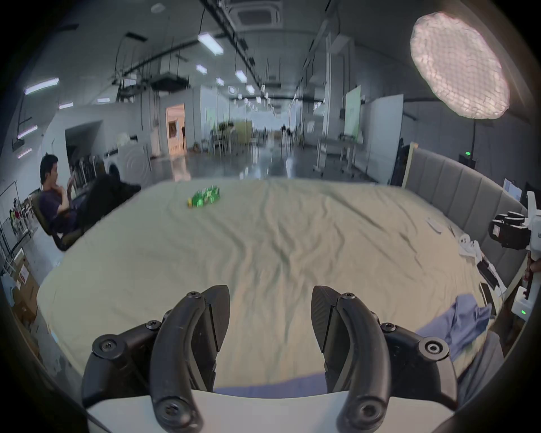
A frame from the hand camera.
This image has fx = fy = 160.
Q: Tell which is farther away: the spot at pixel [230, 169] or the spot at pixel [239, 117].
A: the spot at pixel [239, 117]
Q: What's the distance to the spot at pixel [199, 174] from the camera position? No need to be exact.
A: approximately 3.2 m
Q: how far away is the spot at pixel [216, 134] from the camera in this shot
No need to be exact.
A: approximately 5.6 m
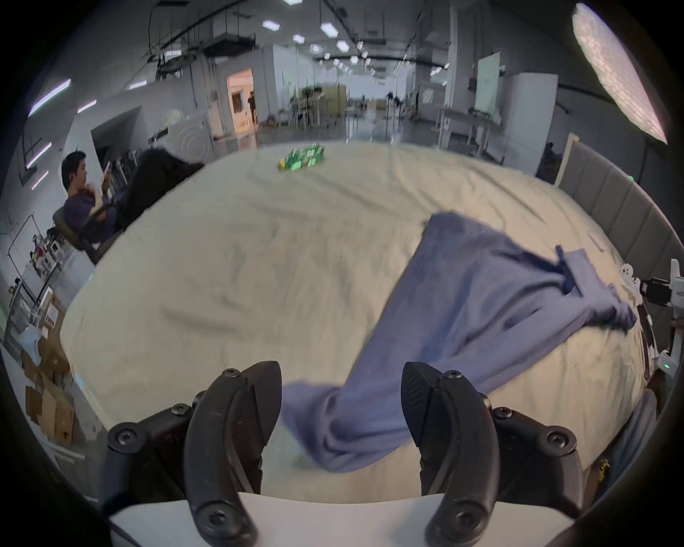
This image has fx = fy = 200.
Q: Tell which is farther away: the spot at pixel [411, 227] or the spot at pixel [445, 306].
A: the spot at pixel [411, 227]
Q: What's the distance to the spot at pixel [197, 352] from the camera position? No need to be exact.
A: approximately 0.2 m
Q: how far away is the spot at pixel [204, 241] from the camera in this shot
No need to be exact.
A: approximately 0.3 m
